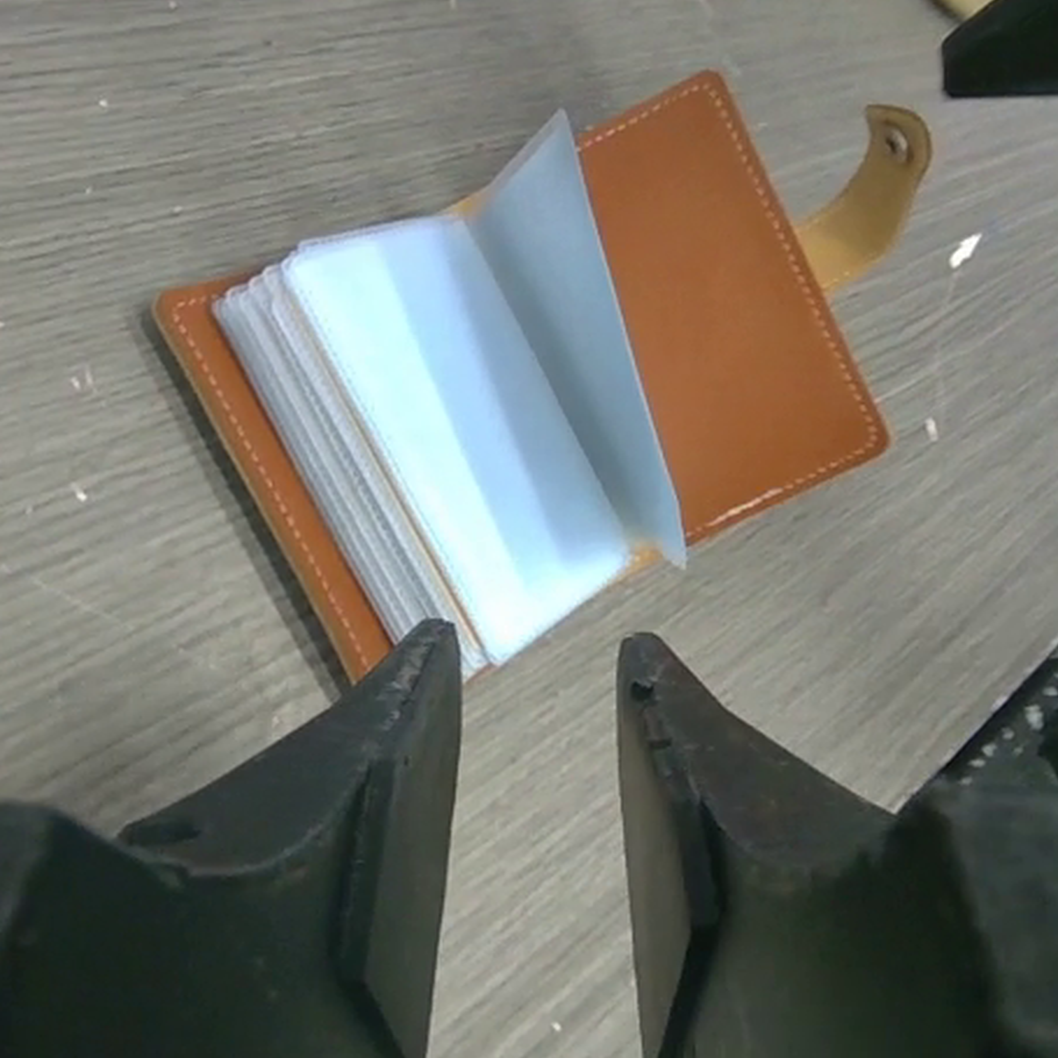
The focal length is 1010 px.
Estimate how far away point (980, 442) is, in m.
0.376
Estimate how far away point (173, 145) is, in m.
0.217
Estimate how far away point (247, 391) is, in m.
0.200
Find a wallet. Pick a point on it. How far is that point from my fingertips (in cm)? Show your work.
Where the fingertips would meet: at (533, 650), depth ≈ 14.9 cm
Wallet: at (526, 382), depth ≈ 22.9 cm
Forward = object depth − fingertip depth = 22.9 − 14.9 = 8.0 cm
Right of the fingertips ≈ -0.3 cm
Down from the fingertips ≈ -5.1 cm
Straight-line distance = √(forward² + right² + down²) = √(8.0² + (-0.3)² + (-5.1)²) = 9.5 cm
